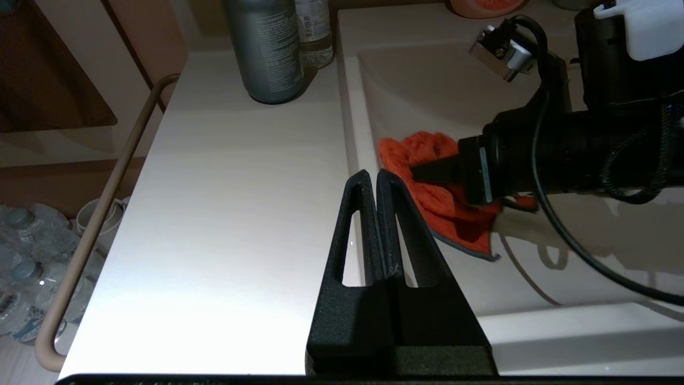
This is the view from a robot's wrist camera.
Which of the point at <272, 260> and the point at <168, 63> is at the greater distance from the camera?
The point at <168, 63>

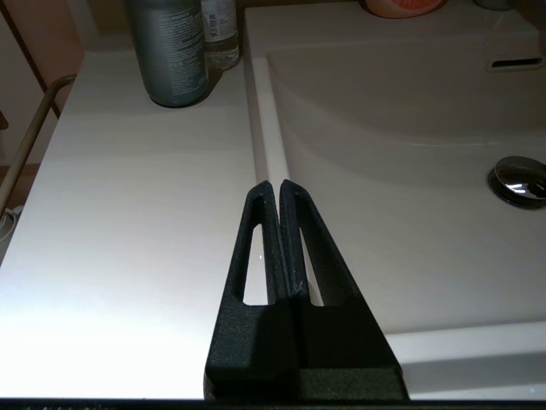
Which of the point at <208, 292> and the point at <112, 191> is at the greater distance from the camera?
The point at <112, 191>

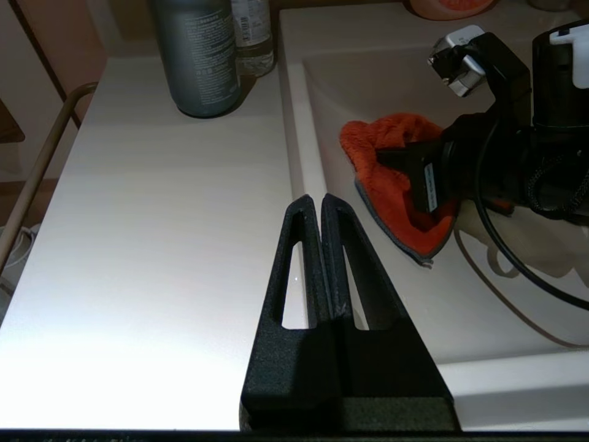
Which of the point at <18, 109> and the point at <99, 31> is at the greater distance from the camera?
The point at <18, 109>

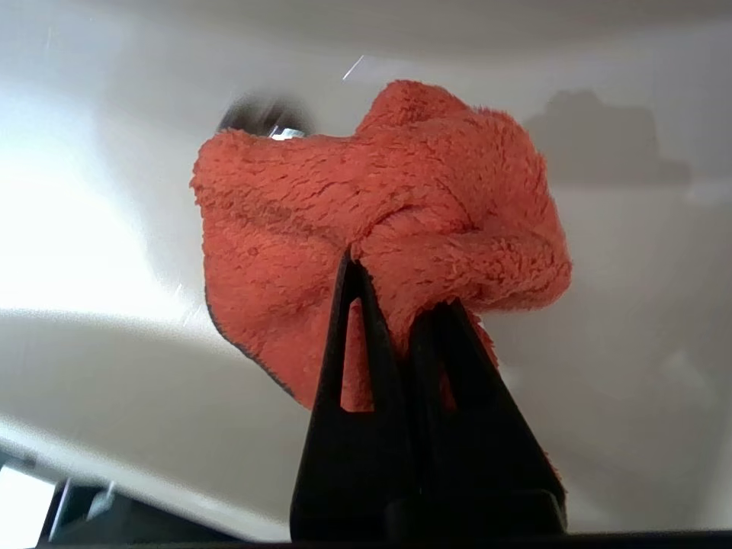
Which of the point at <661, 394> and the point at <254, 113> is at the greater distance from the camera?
The point at <254, 113>

